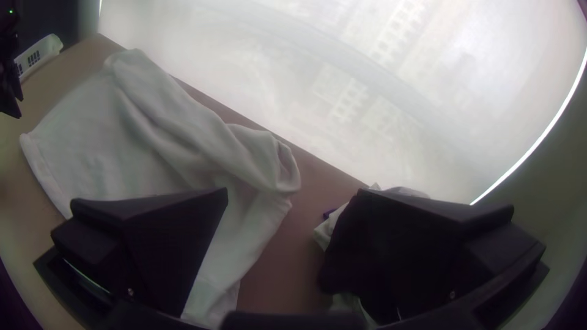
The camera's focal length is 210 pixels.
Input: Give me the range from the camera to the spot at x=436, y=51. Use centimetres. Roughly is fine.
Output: 36
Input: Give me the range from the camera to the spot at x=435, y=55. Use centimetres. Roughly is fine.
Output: 37
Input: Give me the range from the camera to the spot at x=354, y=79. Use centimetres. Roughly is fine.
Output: 48
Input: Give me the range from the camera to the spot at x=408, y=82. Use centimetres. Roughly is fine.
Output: 43
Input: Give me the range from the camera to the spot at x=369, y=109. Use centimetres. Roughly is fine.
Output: 51
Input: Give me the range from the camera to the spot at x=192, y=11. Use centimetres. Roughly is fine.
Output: 48
